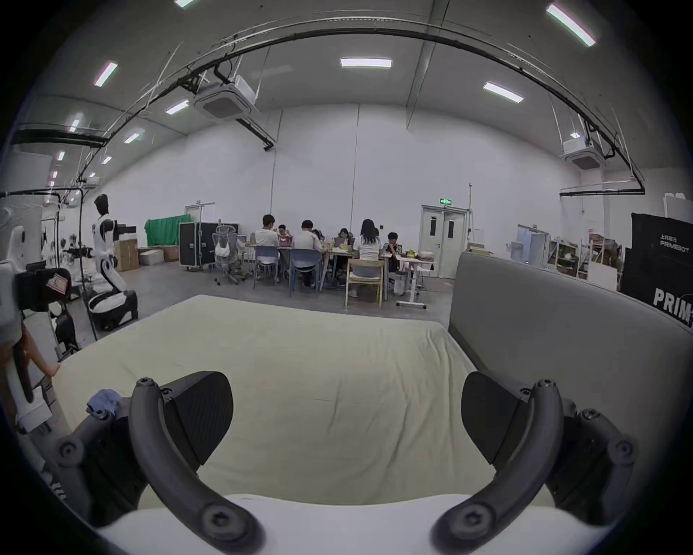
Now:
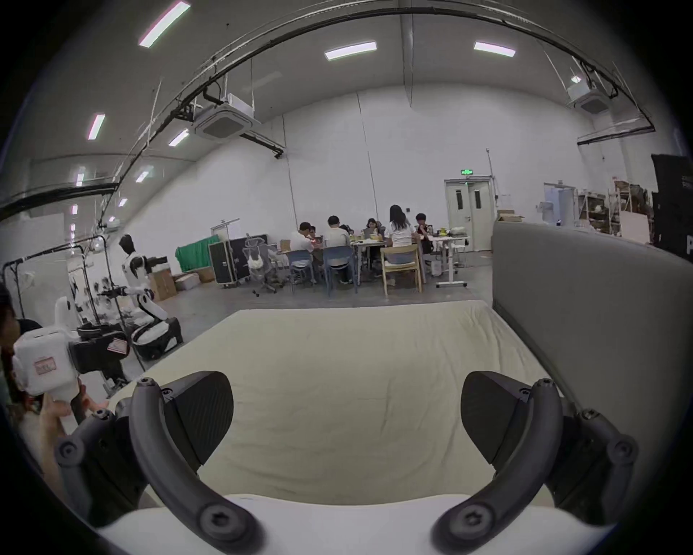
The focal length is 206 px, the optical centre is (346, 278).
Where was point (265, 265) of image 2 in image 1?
[231, 255]
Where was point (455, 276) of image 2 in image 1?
[416, 298]
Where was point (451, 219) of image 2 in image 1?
[421, 243]
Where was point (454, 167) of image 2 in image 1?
[434, 195]
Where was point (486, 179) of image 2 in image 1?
[463, 212]
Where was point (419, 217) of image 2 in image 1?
[391, 236]
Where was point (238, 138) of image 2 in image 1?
[233, 121]
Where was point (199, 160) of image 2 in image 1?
[190, 135]
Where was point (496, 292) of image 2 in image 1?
[453, 317]
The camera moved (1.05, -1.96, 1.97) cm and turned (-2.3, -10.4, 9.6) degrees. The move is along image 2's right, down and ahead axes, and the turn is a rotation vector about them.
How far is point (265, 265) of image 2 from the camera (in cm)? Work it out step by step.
In image 1: (231, 255)
Lens distortion: too large to triangulate
Depth by eye: about 383.7 cm
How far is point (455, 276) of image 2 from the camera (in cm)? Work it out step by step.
In image 1: (416, 298)
Lens distortion: too large to triangulate
Depth by eye: about 349.0 cm
